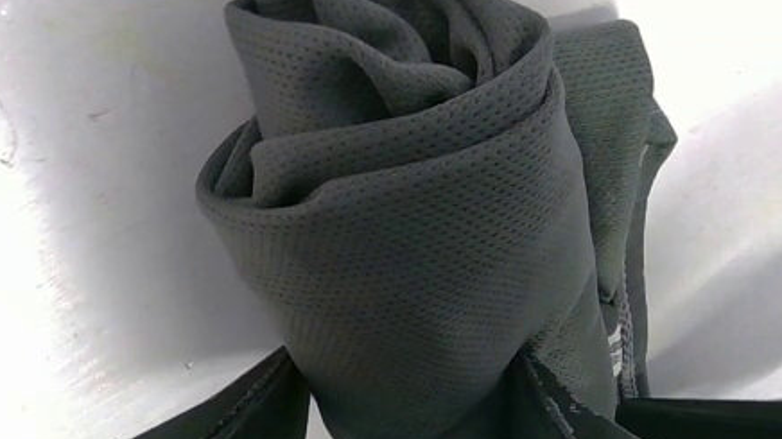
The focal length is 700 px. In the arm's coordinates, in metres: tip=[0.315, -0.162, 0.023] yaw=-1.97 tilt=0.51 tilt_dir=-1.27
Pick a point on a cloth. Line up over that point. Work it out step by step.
Cloth: at (427, 196)
Going straight down, the gripper lands at: (407, 363)
Offset right in the image ≈ -0.004 m
Offset up in the image ≈ 0.050 m
Image right, in the arm's axes = (cos(yaw), sin(yaw)) = (cos(-1.97), sin(-1.97)) = (-0.389, -0.921)
Image up, in the arm's axes = (-sin(yaw), cos(yaw)) = (0.921, -0.389)
Move = offset right × image right + offset up × image up = -0.004 × (-0.389, -0.921) + 0.050 × (0.921, -0.389) = (0.048, -0.016) m
Target = tip + move = (0.315, -0.162) + (0.048, -0.016) = (0.363, -0.178) m
Distance to move = √(0.048² + (-0.016)²) = 0.051 m
Already lined up (within 0.02 m)? 0.051 ≥ 0.02, so no
